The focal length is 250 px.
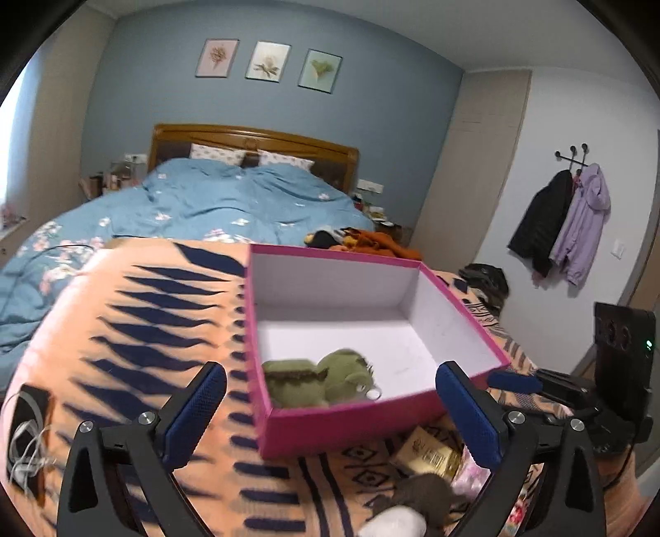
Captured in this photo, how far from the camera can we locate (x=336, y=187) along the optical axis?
1.991 meters

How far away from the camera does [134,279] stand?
1.095 ft

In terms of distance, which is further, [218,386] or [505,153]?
[505,153]

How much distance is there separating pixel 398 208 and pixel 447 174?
1.968 feet

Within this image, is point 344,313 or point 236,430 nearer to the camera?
point 236,430

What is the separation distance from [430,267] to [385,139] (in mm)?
1241

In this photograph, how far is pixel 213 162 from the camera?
4.857 ft

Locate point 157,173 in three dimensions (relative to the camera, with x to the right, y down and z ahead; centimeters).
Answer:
(-116.2, -78.2, 125.9)

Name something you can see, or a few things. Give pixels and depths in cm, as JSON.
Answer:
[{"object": "orange patterned blanket", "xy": [136, 314], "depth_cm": 28.1}, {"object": "pink box", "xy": [330, 430], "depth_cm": 17.8}, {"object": "bed", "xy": [231, 198], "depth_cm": 107.6}]

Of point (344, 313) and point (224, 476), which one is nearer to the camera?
point (224, 476)

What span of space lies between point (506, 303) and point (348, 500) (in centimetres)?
173.3

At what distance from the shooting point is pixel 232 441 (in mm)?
201

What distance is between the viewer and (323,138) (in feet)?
5.982

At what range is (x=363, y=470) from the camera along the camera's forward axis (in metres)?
0.210

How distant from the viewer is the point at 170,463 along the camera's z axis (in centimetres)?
5.0

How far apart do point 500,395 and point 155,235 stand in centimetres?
102.6

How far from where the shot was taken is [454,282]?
65.7 centimetres

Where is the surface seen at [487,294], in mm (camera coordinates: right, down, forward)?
(1008, 21, 1429)
